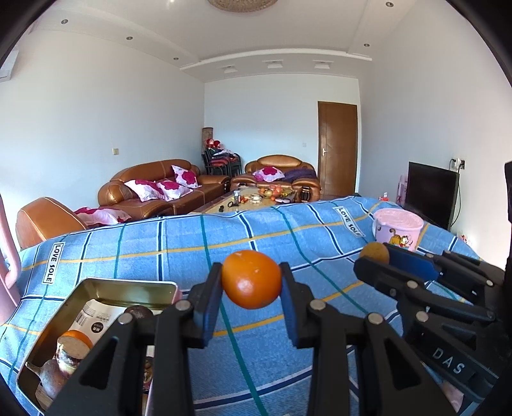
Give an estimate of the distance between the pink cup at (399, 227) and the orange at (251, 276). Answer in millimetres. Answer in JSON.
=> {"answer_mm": 285}
